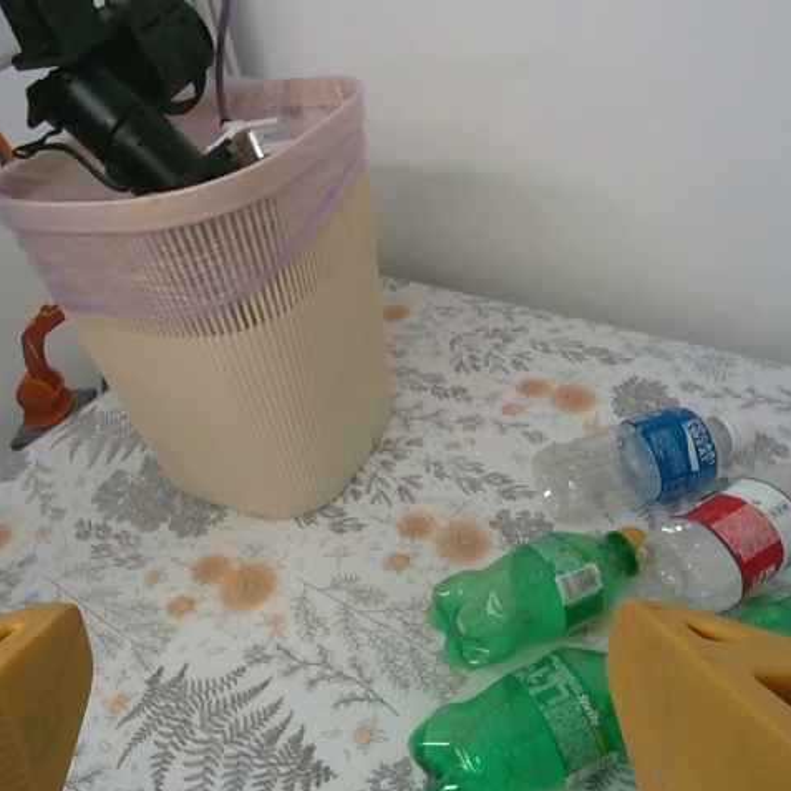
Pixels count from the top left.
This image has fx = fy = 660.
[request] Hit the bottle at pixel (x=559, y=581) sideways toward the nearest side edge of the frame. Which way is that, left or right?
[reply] right
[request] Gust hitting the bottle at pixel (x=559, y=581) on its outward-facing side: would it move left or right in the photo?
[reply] left
